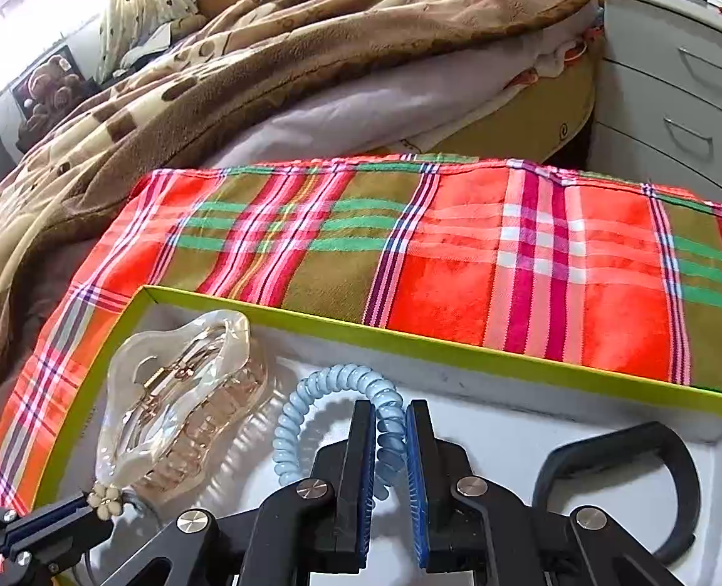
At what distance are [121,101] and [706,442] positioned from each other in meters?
1.11

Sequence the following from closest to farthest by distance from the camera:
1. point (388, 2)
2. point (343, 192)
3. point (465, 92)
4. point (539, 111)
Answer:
1. point (343, 192)
2. point (465, 92)
3. point (539, 111)
4. point (388, 2)

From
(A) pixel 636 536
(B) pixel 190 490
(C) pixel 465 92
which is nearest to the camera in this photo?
(A) pixel 636 536

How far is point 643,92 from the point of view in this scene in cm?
48.1

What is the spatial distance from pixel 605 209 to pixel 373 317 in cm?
13.3

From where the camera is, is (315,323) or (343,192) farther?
(343,192)

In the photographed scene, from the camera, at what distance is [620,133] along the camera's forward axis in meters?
0.58

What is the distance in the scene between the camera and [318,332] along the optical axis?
0.471 feet

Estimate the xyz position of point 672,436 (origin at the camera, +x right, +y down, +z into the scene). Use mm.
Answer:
(105, 47, 92)

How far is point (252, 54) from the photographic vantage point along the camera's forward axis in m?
0.40

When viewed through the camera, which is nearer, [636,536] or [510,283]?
[636,536]

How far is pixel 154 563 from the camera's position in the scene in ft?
0.17

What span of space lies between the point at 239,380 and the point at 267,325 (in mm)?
25

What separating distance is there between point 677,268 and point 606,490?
0.11m

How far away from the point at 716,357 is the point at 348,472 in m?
0.16

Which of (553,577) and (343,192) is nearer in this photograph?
(553,577)

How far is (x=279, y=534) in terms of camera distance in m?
0.06

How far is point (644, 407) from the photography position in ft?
0.32

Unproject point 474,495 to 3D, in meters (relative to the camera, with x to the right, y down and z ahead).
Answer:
(0.024, 0.043, 0.072)

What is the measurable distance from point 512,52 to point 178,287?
1.675ft

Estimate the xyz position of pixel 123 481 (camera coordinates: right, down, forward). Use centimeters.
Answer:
(-8.9, 6.7, 11.0)

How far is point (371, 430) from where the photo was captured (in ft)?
0.33

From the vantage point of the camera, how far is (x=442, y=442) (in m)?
0.09
